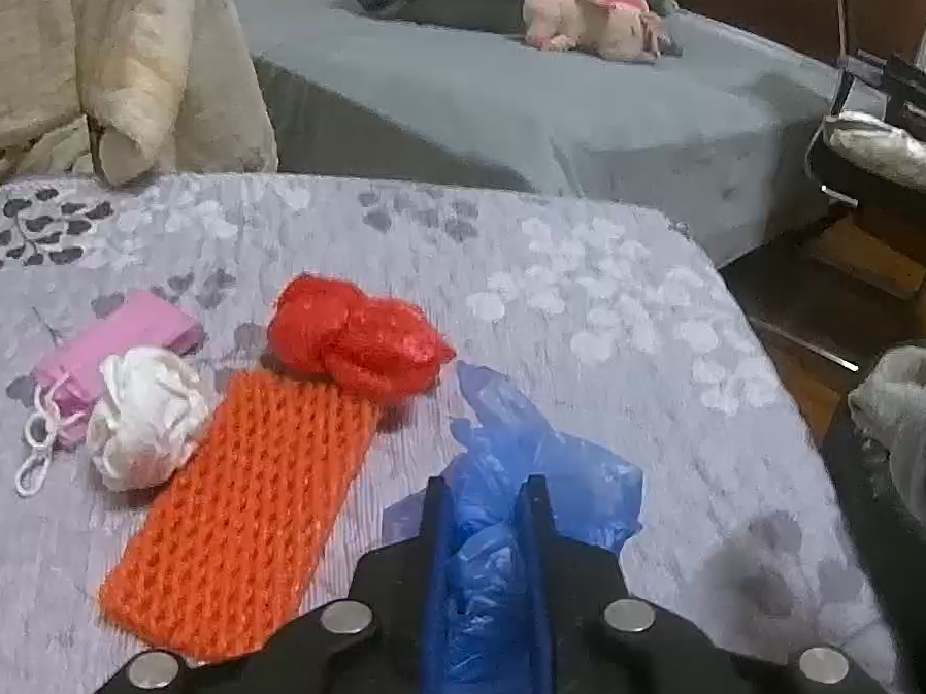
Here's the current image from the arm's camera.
**Question:** In a camera coordinate system whose z axis points into the scene, would the crumpled white wad sit at a lower z than the pink plush toy?
**Answer:** yes

**Question:** Would a student be correct in claiming the camera is closer to the pink plush toy than to the crumpled white wad?
**Answer:** no

**Question:** Along the image's horizontal, which way should someone push the crumpled white wad to move it toward the pink plush toy, left or right?
**Answer:** right

**Question:** If the camera had to face away from the crumpled white wad, which way would it rotate, right or left?
**Answer:** right

